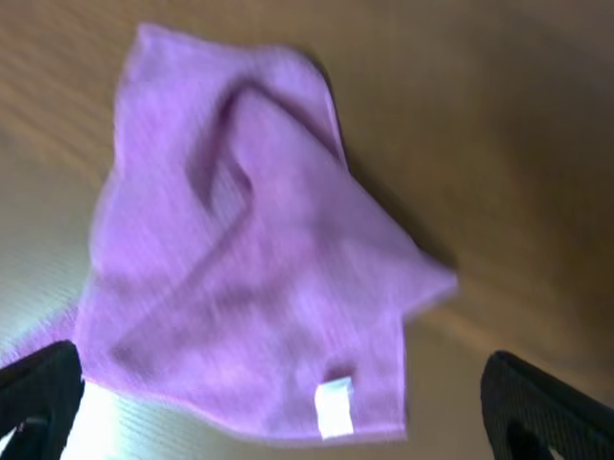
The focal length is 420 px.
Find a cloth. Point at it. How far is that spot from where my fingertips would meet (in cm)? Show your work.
Where the fingertips would meet: pixel (277, 380), depth ≈ 9.5 cm
Cloth: pixel (261, 276), depth ≈ 26.2 cm
Forward = object depth − fingertip depth = 26.2 − 9.5 = 16.7 cm
Right of the fingertips ≈ -1.1 cm
Down from the fingertips ≈ -0.4 cm
Distance = √(forward² + right² + down²) = √(16.7² + (-1.1)² + (-0.4)²) = 16.7 cm
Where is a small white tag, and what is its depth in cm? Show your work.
Location: (331, 396)
Opposite edges: (331, 380), (339, 435)
Size in the image = √((339 − 331)² + (435 − 380)²) = 56 px
True size ≈ 3.5 cm
Depth = focal length × true size / size in the image = 420 × 3.5 / 56 = 26.2 cm
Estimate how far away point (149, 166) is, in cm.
27.2
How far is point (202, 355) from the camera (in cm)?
25.8
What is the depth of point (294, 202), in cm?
26.3
